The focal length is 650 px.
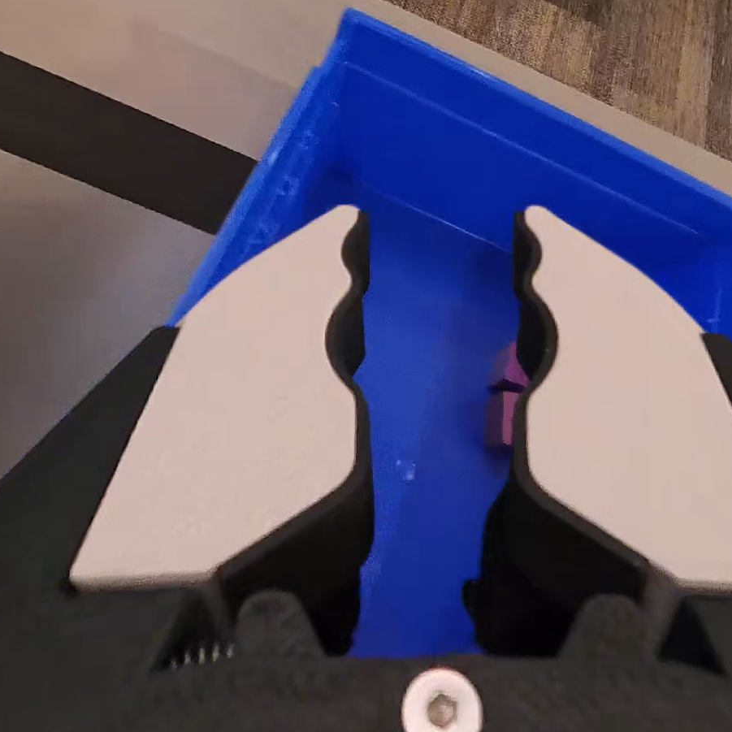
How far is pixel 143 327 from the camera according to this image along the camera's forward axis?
0.31m

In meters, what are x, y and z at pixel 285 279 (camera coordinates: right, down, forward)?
(-0.012, -0.015, 0.105)

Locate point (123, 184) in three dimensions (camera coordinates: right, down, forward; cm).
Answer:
(-11.4, -9.1, 32.0)

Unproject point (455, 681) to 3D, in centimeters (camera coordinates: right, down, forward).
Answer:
(0.8, 2.4, 5.6)

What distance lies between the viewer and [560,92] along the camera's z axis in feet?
1.32

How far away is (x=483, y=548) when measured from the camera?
0.31 meters

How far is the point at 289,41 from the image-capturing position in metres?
0.36

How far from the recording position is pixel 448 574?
309 millimetres

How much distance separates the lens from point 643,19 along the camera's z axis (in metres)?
1.42

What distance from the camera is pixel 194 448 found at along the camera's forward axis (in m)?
0.08

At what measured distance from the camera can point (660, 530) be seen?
6.8cm

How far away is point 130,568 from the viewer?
0.231 feet
